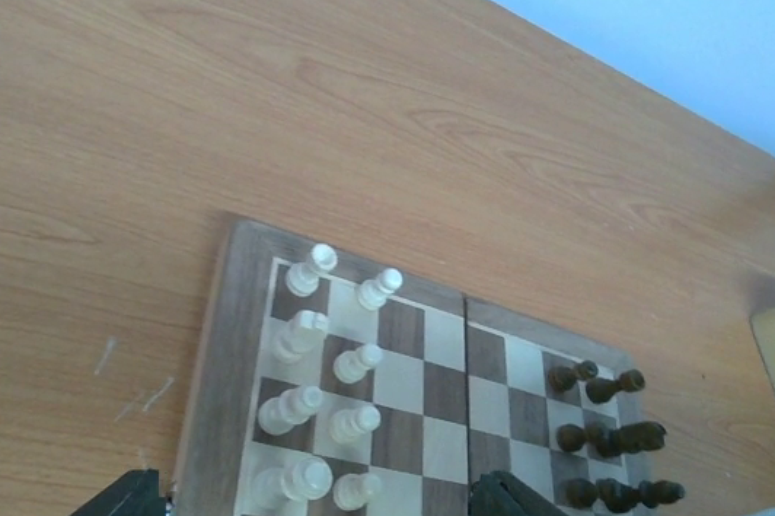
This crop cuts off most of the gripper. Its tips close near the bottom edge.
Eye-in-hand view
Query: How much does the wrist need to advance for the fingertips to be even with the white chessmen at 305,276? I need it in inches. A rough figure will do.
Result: ~7 inches
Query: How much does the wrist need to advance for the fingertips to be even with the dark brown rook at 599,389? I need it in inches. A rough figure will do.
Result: ~9 inches
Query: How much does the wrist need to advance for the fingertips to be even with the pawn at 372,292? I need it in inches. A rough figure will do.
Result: ~8 inches
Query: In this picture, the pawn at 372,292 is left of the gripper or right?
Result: right
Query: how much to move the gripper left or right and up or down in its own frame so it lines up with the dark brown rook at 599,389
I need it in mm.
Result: right 174 millimeters, down 125 millimeters
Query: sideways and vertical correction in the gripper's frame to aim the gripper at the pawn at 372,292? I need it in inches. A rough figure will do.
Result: right 1 inch, down 2 inches
